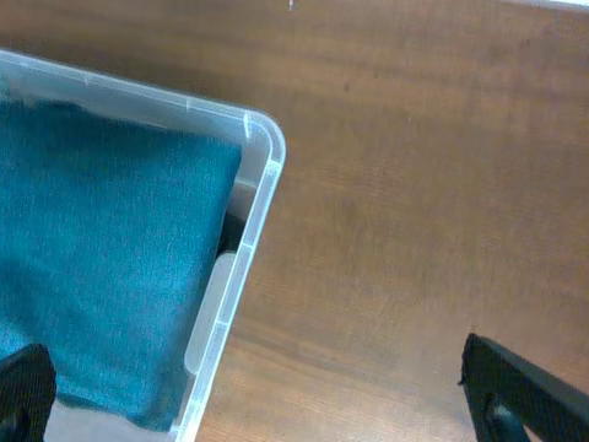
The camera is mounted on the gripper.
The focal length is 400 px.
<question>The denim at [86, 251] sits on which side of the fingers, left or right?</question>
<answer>Left.</answer>
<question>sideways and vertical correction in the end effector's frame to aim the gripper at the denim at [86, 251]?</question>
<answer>Left by 0.116 metres and down by 0.072 metres.</answer>
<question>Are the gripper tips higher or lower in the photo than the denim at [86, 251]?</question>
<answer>Lower.</answer>
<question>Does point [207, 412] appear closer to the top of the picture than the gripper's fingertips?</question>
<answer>No.</answer>
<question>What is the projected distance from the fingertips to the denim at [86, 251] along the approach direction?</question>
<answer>0.186 metres.</answer>
